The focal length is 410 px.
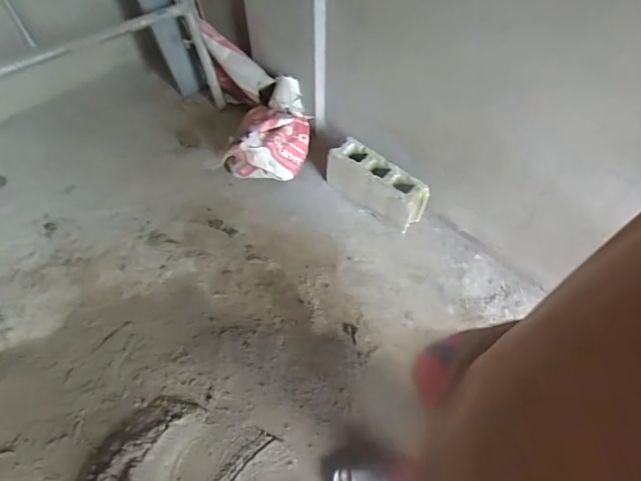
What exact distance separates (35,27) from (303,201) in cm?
114.6

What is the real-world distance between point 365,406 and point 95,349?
0.88 meters

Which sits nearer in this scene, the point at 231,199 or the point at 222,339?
the point at 222,339

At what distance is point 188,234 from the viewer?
5.139 ft

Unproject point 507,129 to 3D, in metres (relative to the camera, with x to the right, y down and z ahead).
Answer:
(0.546, -0.323, 1.210)

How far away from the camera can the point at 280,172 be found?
1.57 metres

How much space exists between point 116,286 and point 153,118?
76.1 centimetres

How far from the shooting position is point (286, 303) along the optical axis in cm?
142.9

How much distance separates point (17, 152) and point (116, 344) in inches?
37.41

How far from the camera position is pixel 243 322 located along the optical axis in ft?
4.55

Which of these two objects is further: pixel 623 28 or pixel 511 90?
pixel 511 90

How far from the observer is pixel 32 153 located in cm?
167.7

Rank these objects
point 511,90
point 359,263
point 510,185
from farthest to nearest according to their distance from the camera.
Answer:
point 359,263, point 510,185, point 511,90

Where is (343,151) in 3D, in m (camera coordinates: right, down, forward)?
(0.088, -0.338, 1.569)

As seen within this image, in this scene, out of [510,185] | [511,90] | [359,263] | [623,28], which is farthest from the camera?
[359,263]

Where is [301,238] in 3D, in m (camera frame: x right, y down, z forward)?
(-0.071, -0.006, 1.580)

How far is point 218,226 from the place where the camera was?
1.59 metres

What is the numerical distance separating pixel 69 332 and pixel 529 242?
1.54m

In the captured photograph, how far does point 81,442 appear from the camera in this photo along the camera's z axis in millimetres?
1167

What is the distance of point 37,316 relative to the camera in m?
1.37

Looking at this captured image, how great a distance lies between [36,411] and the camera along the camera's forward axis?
3.974 ft

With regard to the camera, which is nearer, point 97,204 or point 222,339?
point 222,339

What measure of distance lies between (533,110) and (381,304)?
0.75 meters
